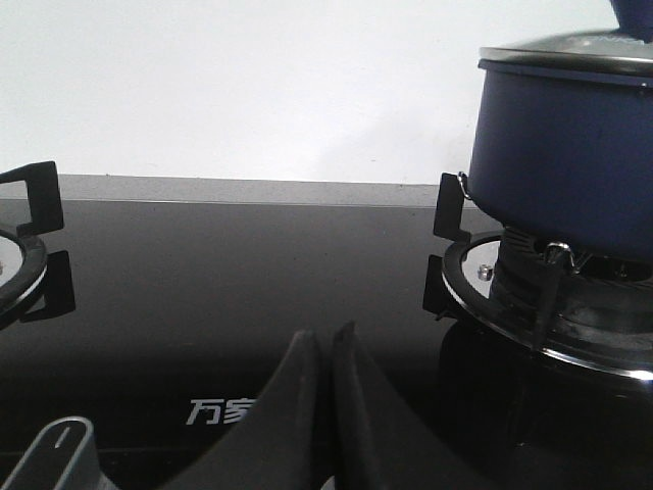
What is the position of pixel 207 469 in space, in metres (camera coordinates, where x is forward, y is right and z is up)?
(0.063, -0.015, -0.031)

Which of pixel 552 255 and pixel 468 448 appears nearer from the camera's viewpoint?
pixel 468 448

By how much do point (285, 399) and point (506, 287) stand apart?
251mm

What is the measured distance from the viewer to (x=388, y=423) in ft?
0.251

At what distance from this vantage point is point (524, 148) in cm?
25.7

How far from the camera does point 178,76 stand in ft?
1.657

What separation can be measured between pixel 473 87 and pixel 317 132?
0.172 meters

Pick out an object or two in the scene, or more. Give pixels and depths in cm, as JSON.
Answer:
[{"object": "pot", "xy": [566, 153], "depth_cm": 23.9}]

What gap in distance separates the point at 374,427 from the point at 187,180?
496 millimetres

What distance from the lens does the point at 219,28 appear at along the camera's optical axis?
49.2 centimetres

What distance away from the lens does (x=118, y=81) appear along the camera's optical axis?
0.502 meters

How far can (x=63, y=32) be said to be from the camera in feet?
1.577

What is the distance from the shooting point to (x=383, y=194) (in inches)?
20.68

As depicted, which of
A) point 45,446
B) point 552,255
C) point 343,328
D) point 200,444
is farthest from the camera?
point 343,328

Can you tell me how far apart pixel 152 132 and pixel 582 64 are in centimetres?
42.0

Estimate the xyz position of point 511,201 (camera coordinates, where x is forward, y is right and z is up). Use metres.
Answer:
(0.268, 0.098, 0.012)

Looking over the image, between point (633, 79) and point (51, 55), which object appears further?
point (51, 55)

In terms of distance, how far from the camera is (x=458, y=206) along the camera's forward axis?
0.368 m
